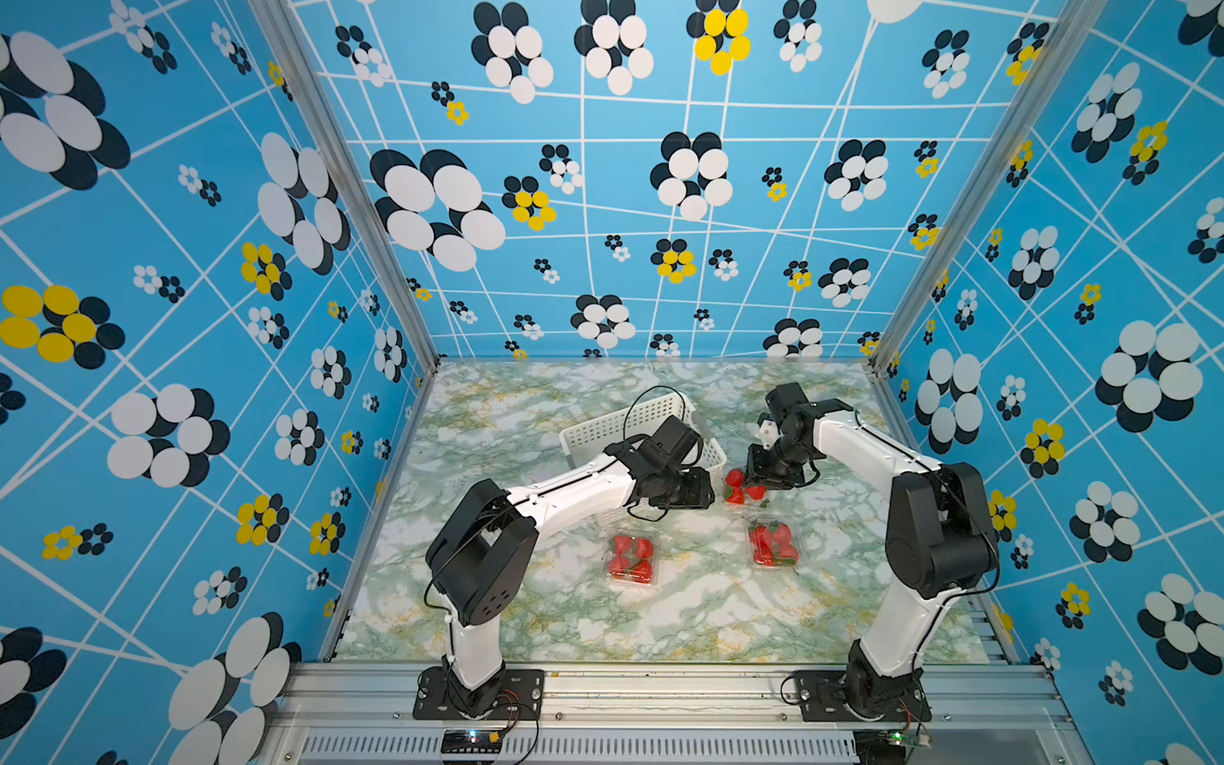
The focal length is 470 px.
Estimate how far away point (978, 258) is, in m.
0.923
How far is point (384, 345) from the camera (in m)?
1.064
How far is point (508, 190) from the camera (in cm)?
92.8
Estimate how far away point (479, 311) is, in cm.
115.1
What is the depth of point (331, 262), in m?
0.871
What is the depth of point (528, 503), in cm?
51.3
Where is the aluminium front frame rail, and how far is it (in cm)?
(1041, 712), 73.9 cm
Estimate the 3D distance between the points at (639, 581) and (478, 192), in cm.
80.4
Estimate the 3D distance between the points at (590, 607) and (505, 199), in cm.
80.0
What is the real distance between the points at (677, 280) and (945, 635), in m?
0.860
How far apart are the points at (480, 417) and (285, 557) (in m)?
0.463
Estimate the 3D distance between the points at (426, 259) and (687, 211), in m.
0.577
